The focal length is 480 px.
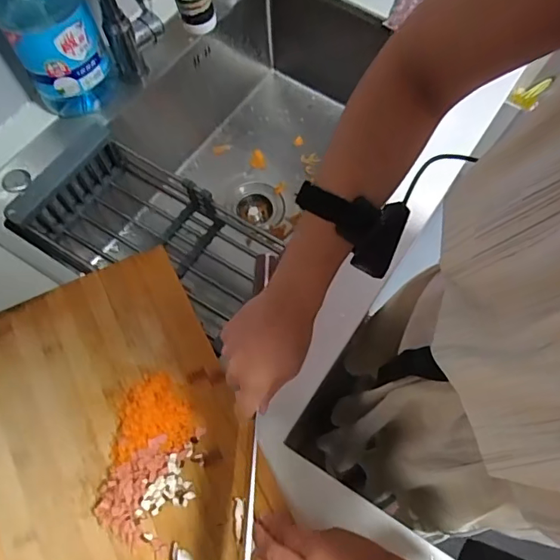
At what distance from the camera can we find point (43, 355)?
0.571 m

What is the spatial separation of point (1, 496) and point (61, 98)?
53.1cm

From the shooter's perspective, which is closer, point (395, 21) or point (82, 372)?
point (82, 372)

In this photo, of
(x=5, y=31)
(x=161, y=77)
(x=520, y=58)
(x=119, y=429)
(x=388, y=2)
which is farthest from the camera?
(x=388, y=2)

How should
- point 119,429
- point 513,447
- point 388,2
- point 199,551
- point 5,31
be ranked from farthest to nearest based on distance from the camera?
1. point 388,2
2. point 5,31
3. point 119,429
4. point 199,551
5. point 513,447

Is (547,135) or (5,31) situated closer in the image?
(547,135)

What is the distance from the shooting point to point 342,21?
3.210ft

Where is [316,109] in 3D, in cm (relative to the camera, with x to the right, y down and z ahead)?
(8.1, -34.5, 100.5)

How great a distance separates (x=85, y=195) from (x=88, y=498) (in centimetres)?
47.2

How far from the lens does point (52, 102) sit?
73.5cm

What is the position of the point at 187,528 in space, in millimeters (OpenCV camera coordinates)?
(-95, 261, 488)

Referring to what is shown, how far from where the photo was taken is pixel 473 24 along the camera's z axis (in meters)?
0.317

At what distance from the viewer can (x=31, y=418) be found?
0.549m

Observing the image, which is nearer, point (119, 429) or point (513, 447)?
point (513, 447)

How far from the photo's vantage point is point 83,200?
792mm

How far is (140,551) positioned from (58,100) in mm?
612

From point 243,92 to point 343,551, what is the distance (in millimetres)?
878

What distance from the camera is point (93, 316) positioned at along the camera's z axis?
22.95 inches

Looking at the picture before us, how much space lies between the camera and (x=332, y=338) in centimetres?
59.4

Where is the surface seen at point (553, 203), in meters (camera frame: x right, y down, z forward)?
(0.144, -0.039, 0.242)

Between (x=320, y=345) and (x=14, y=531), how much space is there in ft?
1.245

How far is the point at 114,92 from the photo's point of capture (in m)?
0.778

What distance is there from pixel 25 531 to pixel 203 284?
1.228 ft
